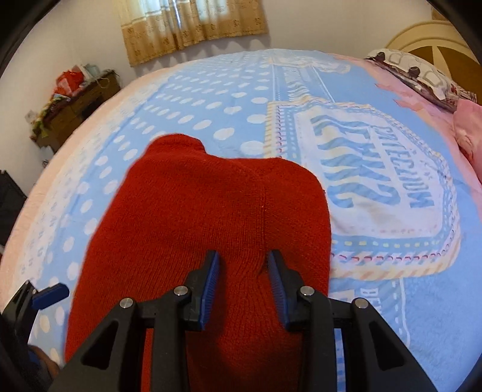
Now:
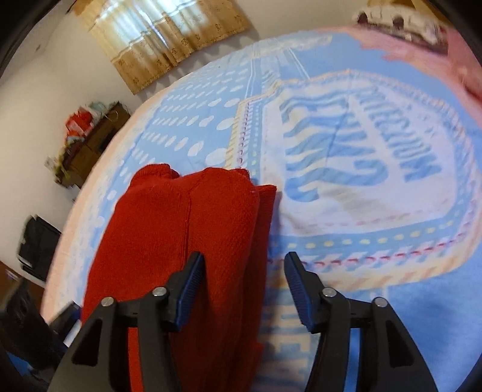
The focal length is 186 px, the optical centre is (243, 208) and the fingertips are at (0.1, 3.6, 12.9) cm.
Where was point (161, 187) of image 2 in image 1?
[212, 162]
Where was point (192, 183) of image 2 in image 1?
[261, 169]
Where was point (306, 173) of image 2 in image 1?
[341, 184]
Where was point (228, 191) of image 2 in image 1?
[310, 188]
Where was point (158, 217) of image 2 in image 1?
[210, 196]
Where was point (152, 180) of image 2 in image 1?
[188, 151]
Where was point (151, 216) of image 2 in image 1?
[198, 193]
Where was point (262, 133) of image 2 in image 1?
[297, 139]
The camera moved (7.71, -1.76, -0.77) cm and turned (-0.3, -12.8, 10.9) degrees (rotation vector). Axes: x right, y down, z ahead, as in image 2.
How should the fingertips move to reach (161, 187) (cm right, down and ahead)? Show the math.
Match in image 1: (212, 162)
Lens distortion: small
Without the rotation = (212, 162) rotated by (0.3, 12.8, -10.9) degrees = (245, 164)
Disparity in x = 245 − 161 = 84 px
Pixels from centre = 245 − 243 = 2 px
Depth = (focal length × move right − pixels from centre × move ahead) ÷ disparity = (186 × 7.71 − 2 × (-0.77)) ÷ 84 = (1434.06 − (-1.54)) ÷ 84 = 1435.6 ÷ 84 = 17.1 cm
Right of the camera ≈ -8.1 cm
Down from the camera ≈ -2.1 cm
From the fingertips = (right, down, depth) − fingertips = (-8.1, -2.1, 17.1) − (0.1, 3.6, 12.9) = (-8.2, -5.7, 4.2) cm
Between the fingers? no
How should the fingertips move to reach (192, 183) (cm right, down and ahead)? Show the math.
Match in image 1: (261, 169)
Lens distortion: small
Without the rotation = (261, 169) rotated by (0.3, 12.8, -10.9) degrees = (296, 159)
Disparity in x = 296 − 192 = 104 px
Pixels from centre = 296 − 243 = 53 px
Depth = (focal length × move right − pixels from centre × move ahead) ÷ disparity = (186 × 7.71 − 53 × (-0.77)) ÷ 104 = (1434.06 − (-40.81)) ÷ 104 = 1474.87 ÷ 104 = 14.2 cm
Right of the camera = (x − centre x) × depth ÷ focal length = (192 − 243) × 14.2 ÷ 186 = -3.9 cm
Down from the camera = (y − centre y) × depth ÷ focal length = (183 − 208) × 14.2 ÷ 186 = -1.9 cm
From the fingertips = (right, down, depth) − fingertips = (-3.9, -1.9, 14.2) − (0.1, 3.6, 12.9) = (-4.0, -5.5, 1.3) cm
Between the fingers? no
